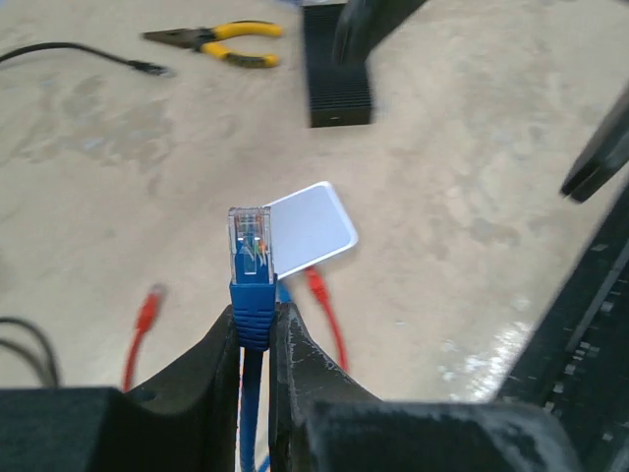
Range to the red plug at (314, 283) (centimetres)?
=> approx. 38.0 cm
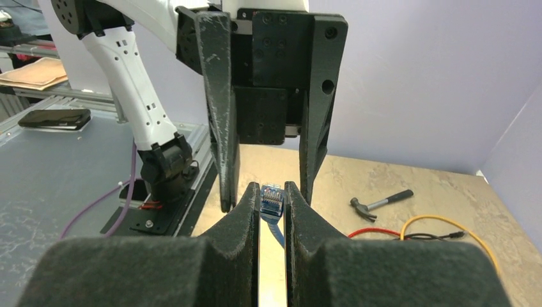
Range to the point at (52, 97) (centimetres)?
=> approx. 87.3 cm
